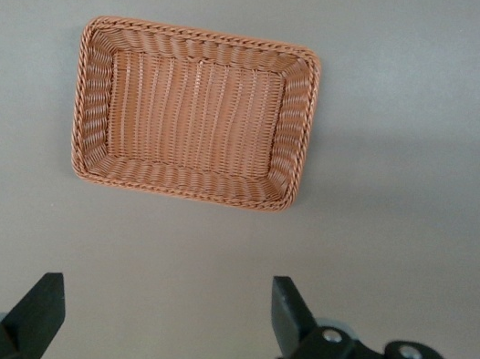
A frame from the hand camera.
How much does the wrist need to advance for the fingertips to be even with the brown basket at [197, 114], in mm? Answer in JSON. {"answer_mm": 418}
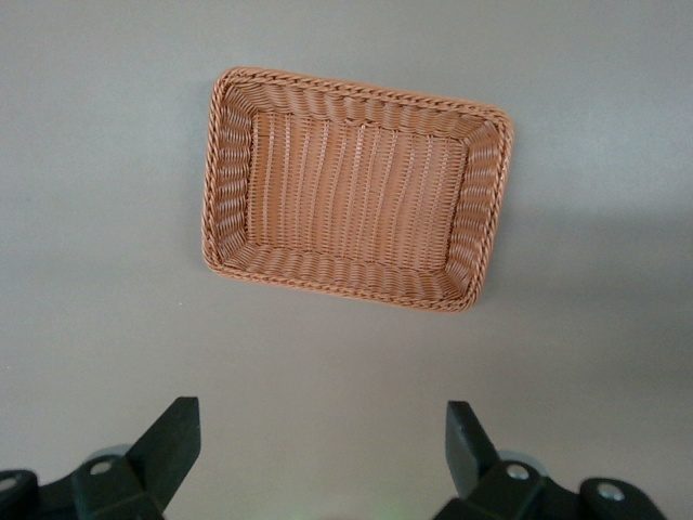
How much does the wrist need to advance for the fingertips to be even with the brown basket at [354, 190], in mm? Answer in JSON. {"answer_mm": 392}
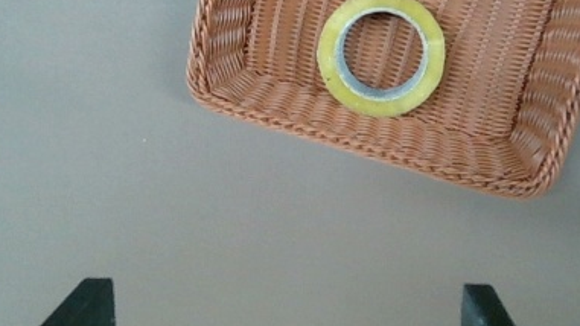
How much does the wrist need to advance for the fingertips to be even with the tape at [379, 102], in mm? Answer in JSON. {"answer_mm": 395}
